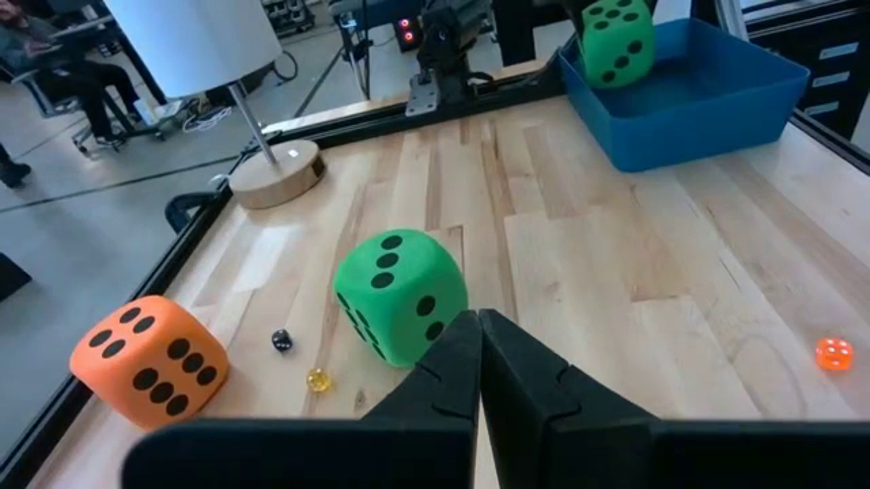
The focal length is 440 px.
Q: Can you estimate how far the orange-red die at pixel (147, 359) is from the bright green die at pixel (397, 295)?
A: About 19.5 cm.
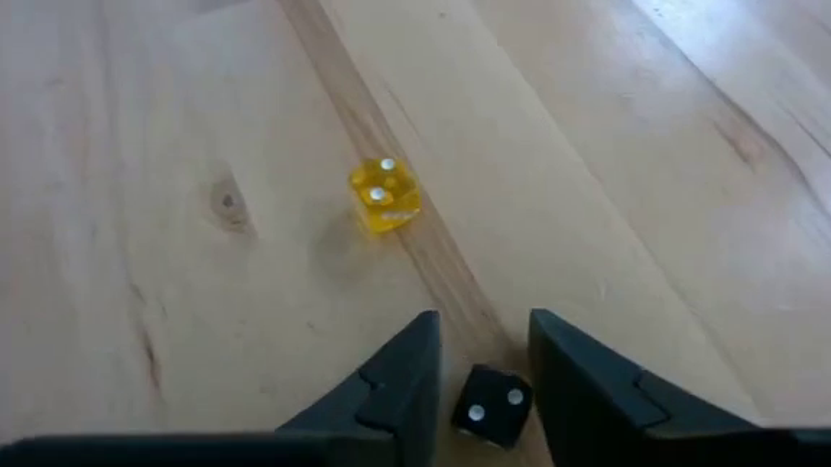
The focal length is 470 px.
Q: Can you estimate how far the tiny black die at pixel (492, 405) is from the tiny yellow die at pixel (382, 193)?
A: About 5.5 cm.
